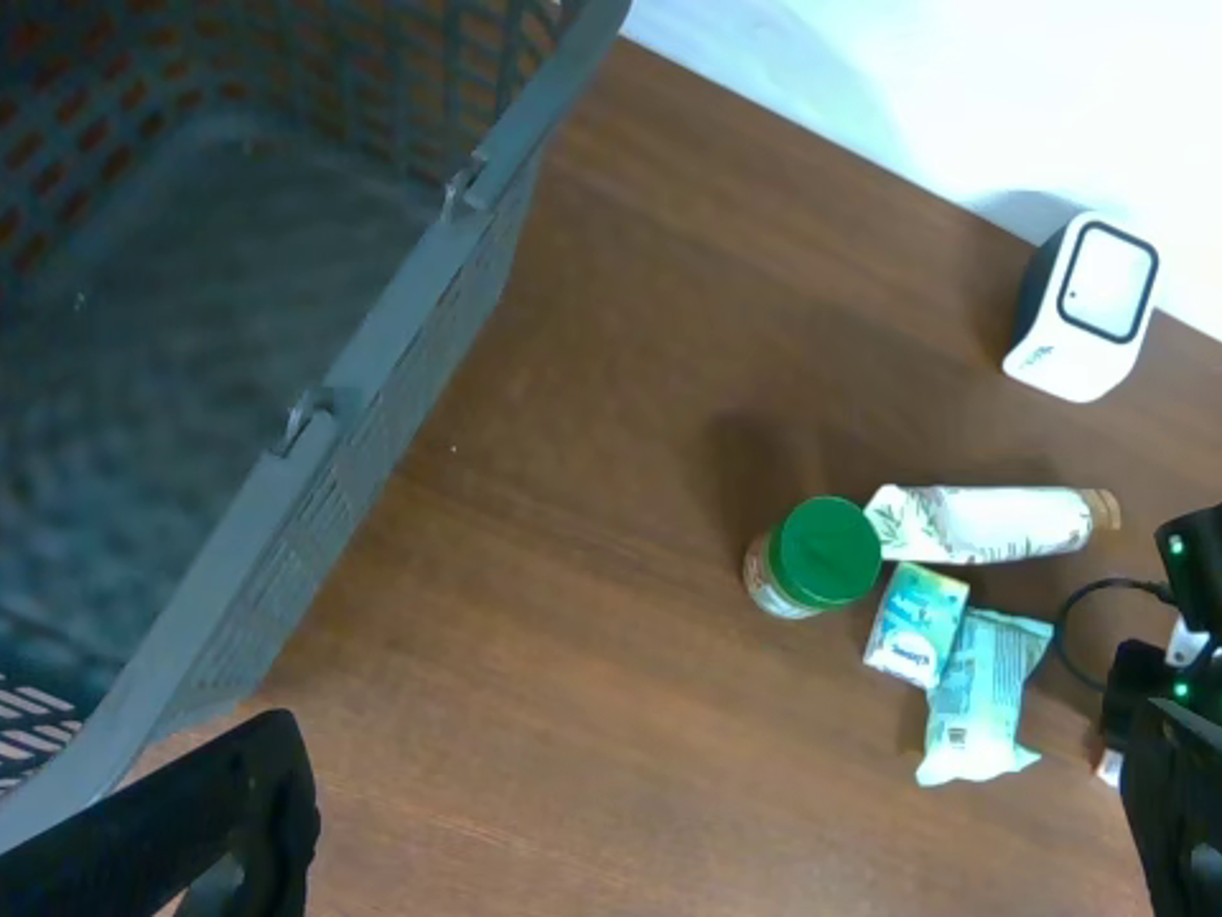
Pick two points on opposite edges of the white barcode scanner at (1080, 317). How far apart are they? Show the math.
True size ≈ 13.8 cm
Opposite edges: (1055, 392), (1112, 223)
Apparent size = sqrt((1112 - 1055)^2 + (392 - 223)^2) = 178 px
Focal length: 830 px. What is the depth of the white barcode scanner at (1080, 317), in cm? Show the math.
Distance = focal length * true size / apparent size = 830 * 13.8 / 178 = 64.3 cm
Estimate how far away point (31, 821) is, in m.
0.208
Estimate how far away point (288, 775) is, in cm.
9.3
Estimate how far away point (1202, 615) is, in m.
0.441
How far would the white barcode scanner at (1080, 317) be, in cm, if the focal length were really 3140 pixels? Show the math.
Distance = focal length * true size / apparent size = 3140 * 13.8 / 178 = 243.4 cm
